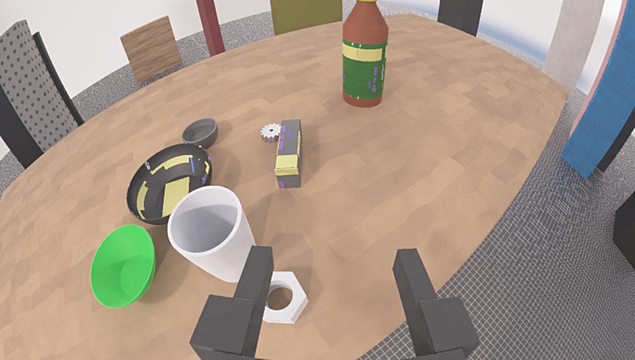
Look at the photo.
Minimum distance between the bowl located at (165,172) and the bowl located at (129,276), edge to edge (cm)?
0.7 centimeters

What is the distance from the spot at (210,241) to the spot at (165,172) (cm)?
13.5 centimeters

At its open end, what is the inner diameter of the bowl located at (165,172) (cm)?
10.9 centimeters

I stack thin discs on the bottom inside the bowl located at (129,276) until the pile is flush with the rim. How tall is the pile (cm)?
2.8 centimeters

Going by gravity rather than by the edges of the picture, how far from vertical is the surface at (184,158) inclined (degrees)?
39 deg

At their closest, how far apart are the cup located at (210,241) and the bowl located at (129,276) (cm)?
4.1 centimeters

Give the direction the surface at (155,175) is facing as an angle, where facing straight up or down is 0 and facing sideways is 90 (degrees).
47 deg

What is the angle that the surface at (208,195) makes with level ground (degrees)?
88 deg

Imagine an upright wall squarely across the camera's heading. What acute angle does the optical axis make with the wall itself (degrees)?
40 deg

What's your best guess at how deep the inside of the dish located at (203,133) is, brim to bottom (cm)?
1.7 centimeters

